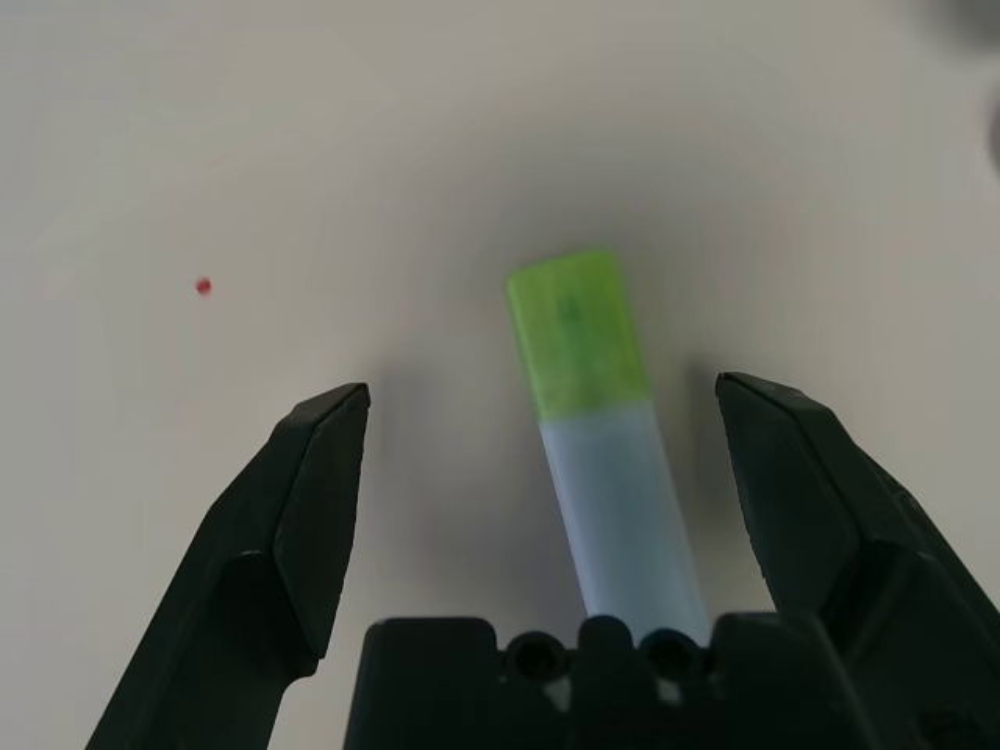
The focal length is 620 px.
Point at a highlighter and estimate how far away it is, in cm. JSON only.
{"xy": [599, 446], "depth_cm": 13.2}
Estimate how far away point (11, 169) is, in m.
0.168
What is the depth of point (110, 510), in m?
0.154
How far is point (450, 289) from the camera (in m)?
0.145
